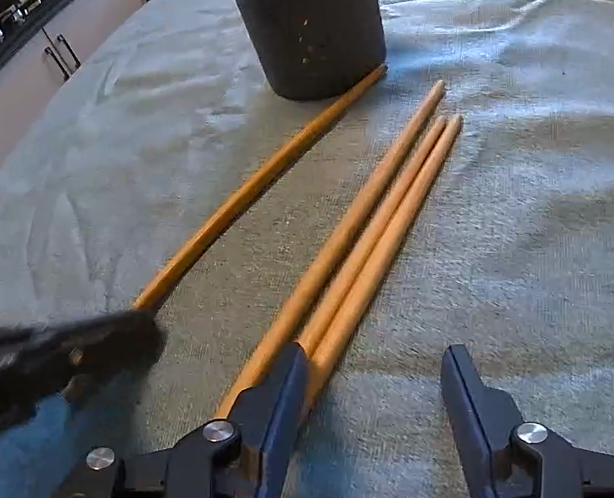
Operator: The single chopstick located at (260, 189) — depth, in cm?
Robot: 19.1 cm
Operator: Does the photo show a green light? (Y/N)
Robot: N
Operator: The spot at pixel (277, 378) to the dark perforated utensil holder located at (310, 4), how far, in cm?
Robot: 16.3 cm
